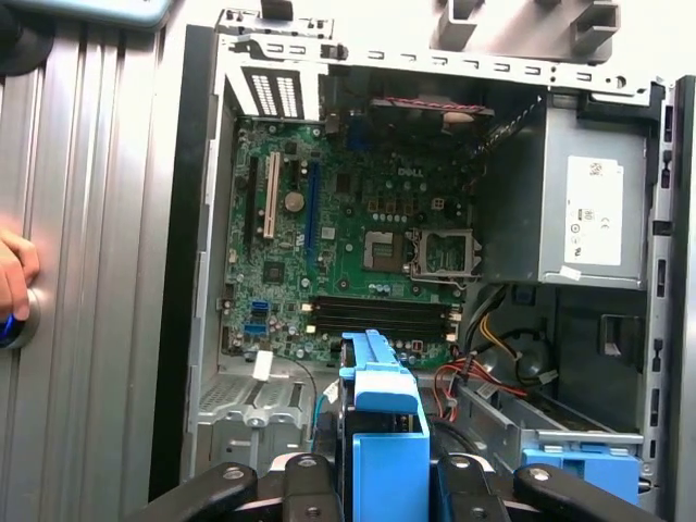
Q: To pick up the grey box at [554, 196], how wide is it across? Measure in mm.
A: 144 mm, roughly.
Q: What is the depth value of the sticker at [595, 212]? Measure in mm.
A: About 312 mm from the camera.
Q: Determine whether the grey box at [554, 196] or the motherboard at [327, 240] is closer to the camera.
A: Closer: the grey box
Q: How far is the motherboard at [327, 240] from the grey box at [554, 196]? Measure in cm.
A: I get 21.6 cm.
